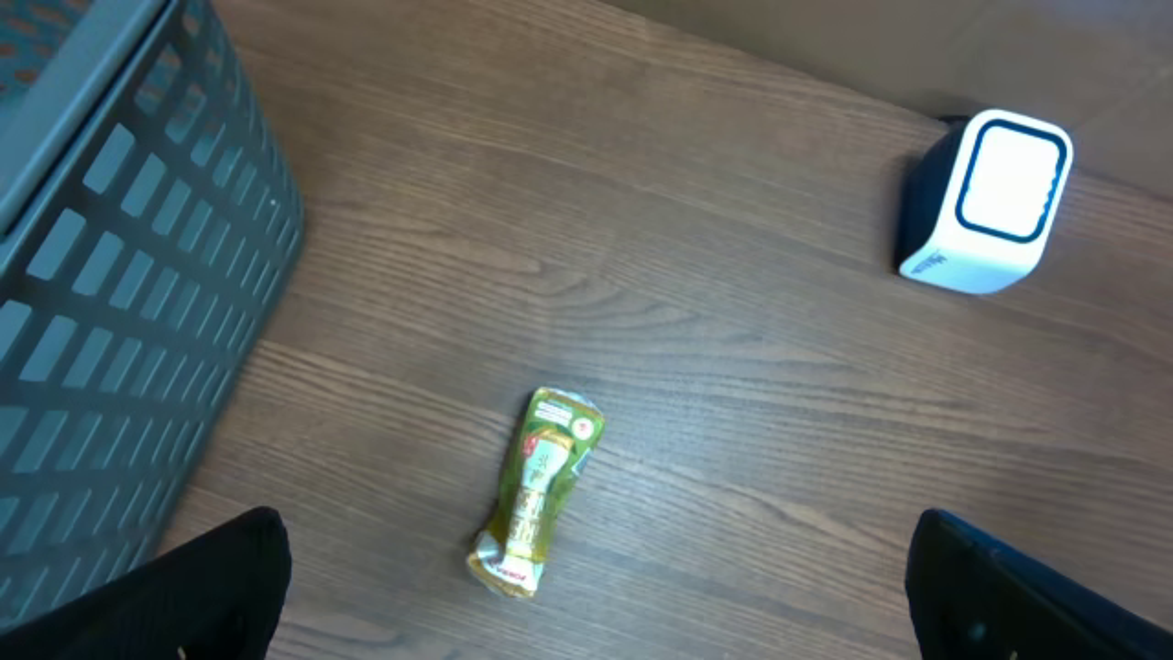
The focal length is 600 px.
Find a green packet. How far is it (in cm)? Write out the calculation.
Position in the image: (559, 433)
Edge pixels: (495, 591), (575, 394)
Size in the image = sqrt((575 - 495)**2 + (591 - 394)**2) = 213 px
True size ~ 13.7 cm
Distance = focal length * true size / size in the image = 600 * 13.7 / 213 = 38.6 cm
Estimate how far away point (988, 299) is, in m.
0.514
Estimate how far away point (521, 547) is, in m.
0.373
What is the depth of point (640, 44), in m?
0.527
